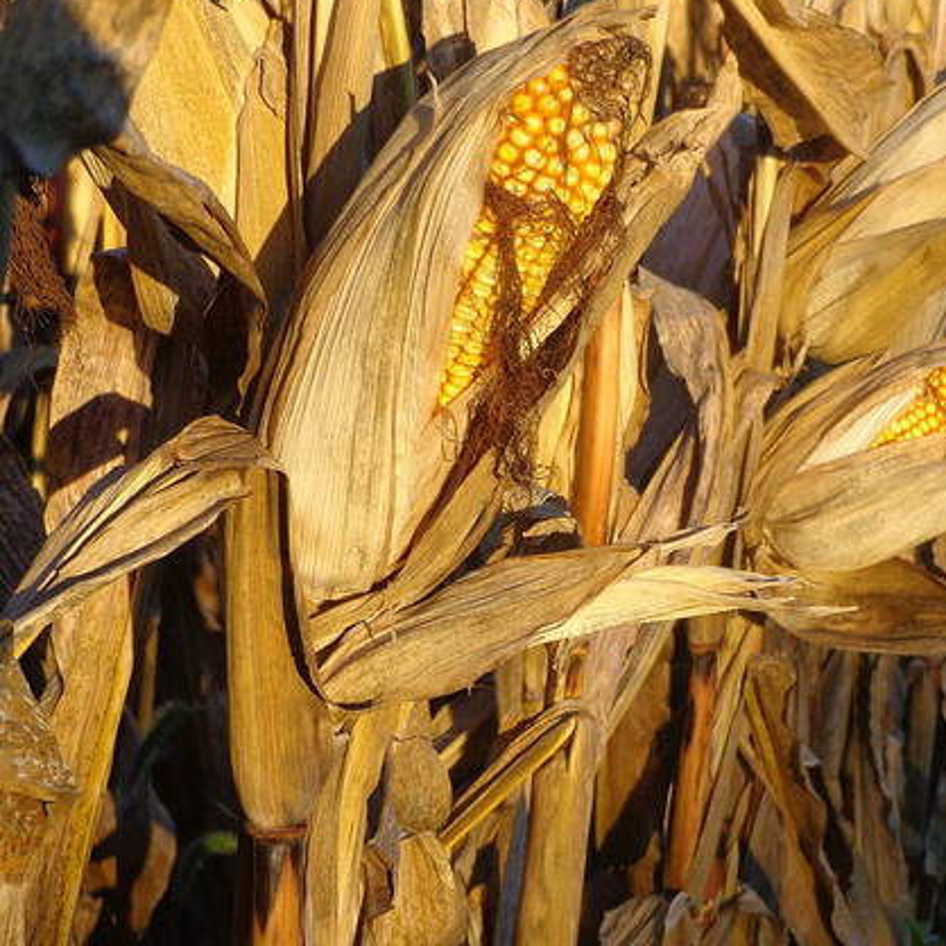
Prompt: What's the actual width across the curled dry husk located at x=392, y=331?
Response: ~0.071 metres.

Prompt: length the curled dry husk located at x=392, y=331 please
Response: ~0.200 metres.

